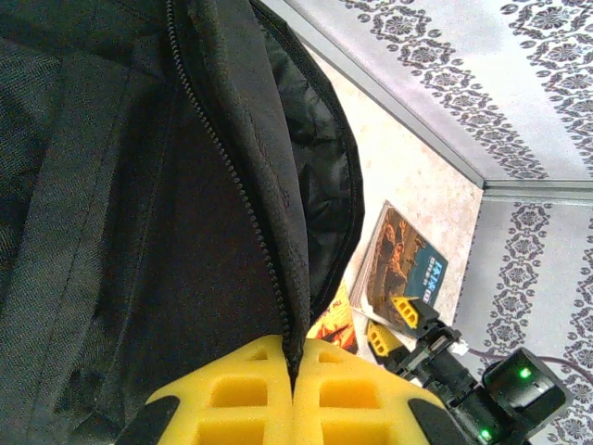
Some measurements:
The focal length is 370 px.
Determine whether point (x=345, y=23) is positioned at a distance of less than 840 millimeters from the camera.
Yep.

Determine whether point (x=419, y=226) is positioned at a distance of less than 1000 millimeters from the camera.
Yep.

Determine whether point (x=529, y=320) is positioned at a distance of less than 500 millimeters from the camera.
Nope.

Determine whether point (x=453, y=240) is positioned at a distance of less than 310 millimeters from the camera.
Nope.

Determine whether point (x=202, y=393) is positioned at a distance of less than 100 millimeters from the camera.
Yep.

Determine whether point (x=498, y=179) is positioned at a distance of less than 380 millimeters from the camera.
Nope.

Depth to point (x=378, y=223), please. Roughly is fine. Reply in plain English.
Point (x=378, y=223) lies at roughly 534 millimeters from the camera.

